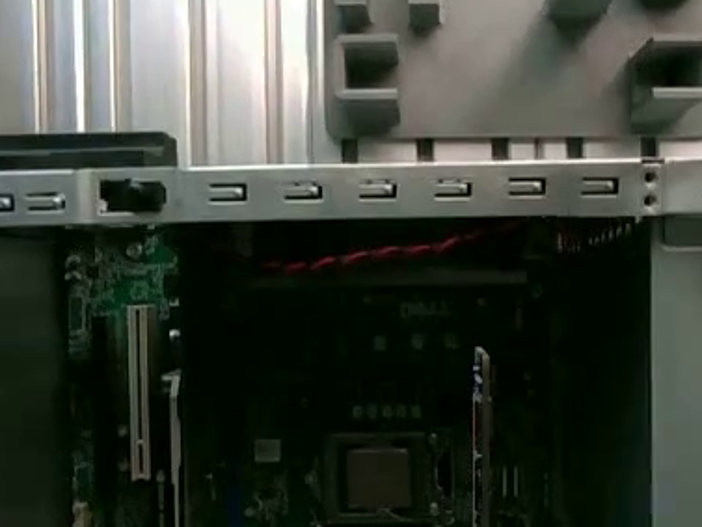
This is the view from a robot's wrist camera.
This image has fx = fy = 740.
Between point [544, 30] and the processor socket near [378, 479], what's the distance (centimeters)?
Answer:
It comes to 24.6 centimeters.
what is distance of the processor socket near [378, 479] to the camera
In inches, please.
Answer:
About 14.4 inches from the camera.
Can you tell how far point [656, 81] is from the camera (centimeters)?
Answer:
Maybe 36.4 centimeters.
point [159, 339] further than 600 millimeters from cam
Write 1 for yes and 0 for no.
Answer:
0
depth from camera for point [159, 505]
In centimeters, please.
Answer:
It's roughly 30.8 centimeters from the lens.
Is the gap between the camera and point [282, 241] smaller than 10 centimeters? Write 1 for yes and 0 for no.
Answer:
0
